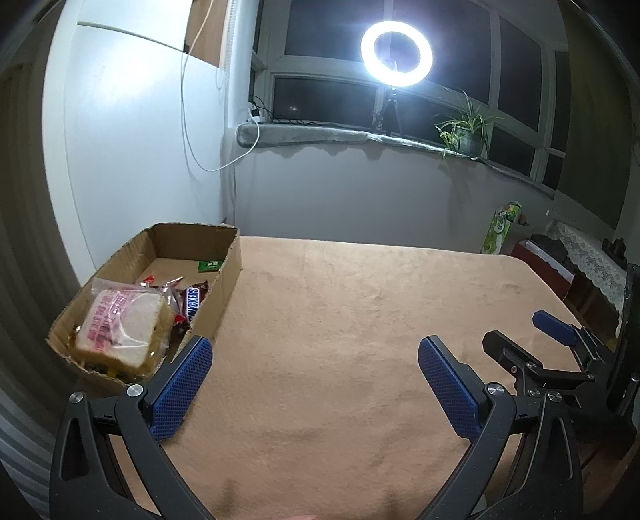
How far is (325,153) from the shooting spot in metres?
0.754

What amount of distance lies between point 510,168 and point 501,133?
0.329 metres

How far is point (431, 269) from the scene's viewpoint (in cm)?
41.1

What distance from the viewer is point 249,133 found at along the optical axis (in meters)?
0.691

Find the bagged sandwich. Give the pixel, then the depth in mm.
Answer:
[124,323], 168 mm

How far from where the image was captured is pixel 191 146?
1.574ft

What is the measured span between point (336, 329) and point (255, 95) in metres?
1.443

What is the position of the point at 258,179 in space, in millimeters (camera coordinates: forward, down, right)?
(787, -298, -195)

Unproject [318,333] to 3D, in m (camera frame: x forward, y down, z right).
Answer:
(0.274, 0.077, 0.003)

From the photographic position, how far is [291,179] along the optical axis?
79.3cm

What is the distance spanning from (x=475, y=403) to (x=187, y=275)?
0.367 m

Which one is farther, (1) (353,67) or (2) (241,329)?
(1) (353,67)

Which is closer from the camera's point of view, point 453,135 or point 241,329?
point 241,329

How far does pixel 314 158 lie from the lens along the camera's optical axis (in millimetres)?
760

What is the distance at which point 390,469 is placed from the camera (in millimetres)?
144

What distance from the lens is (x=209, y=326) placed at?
22.8cm

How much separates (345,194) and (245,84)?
0.630 metres

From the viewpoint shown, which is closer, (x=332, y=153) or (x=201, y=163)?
(x=201, y=163)
